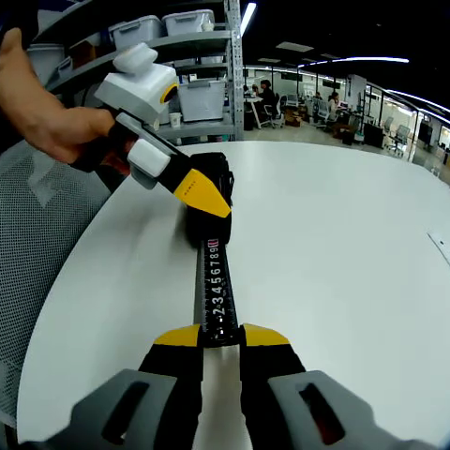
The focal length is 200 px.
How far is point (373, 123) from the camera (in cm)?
341.8
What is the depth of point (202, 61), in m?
1.515
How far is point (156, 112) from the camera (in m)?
0.187
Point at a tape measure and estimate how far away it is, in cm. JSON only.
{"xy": [218, 322], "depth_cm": 11.6}
